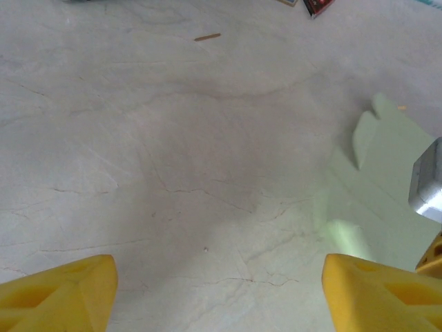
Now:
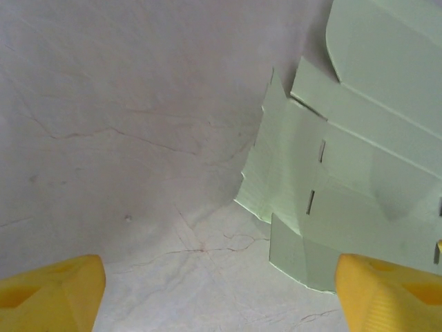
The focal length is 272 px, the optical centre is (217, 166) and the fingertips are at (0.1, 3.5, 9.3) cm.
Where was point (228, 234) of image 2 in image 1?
[270, 272]
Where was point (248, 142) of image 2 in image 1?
[287, 209]
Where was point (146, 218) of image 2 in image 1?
[217, 251]
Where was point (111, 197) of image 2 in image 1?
[197, 233]
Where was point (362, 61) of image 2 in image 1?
[376, 156]
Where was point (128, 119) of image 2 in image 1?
[211, 184]
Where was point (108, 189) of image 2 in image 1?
[196, 228]
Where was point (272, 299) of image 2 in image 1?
[298, 327]
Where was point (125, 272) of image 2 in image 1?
[200, 287]
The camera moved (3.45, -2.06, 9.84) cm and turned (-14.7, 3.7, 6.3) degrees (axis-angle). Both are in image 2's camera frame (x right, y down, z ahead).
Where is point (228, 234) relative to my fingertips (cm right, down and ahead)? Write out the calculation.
In image 1: (270, 272)
Lens distortion: small
Corrected for the turn = (270, 272) rotated by (14.7, -3.7, -6.3) degrees = (256, 192)
Shift in y = 192 - 234 = -42 px
Pixels from centre = 192 - 166 = 26 px
Depth = (focal length · move down - pixels from centre · move ahead) / shift = (272 · (-2.06) - 26 · 9.84) / (-42) = (-560.32 - 255.84) / (-42) = -816.16 / (-42) = 19.4 cm
Right of the camera = (x - centre x) · depth / focal length = (228 - 217) · 19.4 / 272 = 0.8 cm
Down from the camera = (y - centre y) · depth / focal length = (234 - 166) · 19.4 / 272 = 4.8 cm
Offset = (right, down, depth) - fingertips = (0.8, 4.8, 19.4) - (0.1, 3.5, 9.3) = (0.7, 1.3, 10.1) cm
Between the fingers? no
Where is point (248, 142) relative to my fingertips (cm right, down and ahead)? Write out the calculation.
In image 1: (287, 209)
Lens distortion: small
Corrected for the turn = (287, 209) rotated by (14.7, -3.7, -6.3) degrees = (269, 132)
Shift in x = 269 - 248 = 21 px
Pixels from centre = 269 - 217 = 52 px
Depth = (focal length · move right - pixels from centre · move ahead) / shift = (272 · 3.45 - 52 · 9.84) / 21 = (938.4 - 511.68) / 21 = 426.72 / 21 = 20.3 cm
Right of the camera = (x - centre x) · depth / focal length = (248 - 217) · 20.3 / 272 = 2.3 cm
Down from the camera = (y - centre y) · depth / focal length = (142 - 166) · 20.3 / 272 = -1.8 cm
Offset = (right, down, depth) - fingertips = (2.3, -1.8, 20.3) - (0.1, 3.5, 9.3) = (2.2, -5.3, 11.0) cm
Between the fingers? no
